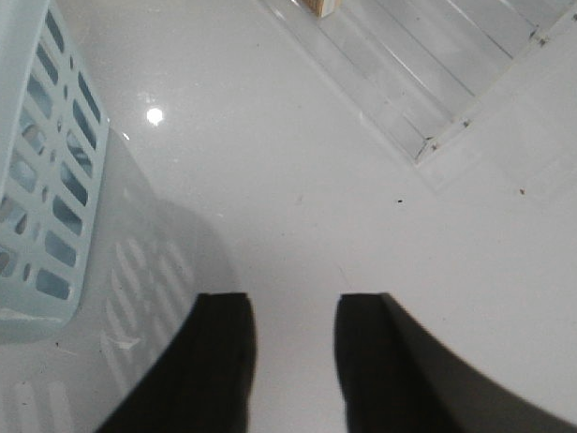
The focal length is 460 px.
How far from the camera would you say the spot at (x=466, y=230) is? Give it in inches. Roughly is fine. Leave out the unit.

13

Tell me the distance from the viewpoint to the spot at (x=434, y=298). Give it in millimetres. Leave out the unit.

305

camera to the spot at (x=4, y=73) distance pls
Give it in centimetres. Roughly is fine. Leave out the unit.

14

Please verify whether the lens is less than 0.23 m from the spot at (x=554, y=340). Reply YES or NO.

NO

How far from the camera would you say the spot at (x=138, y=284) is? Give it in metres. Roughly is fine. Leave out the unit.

0.30

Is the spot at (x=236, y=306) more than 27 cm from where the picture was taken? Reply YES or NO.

NO

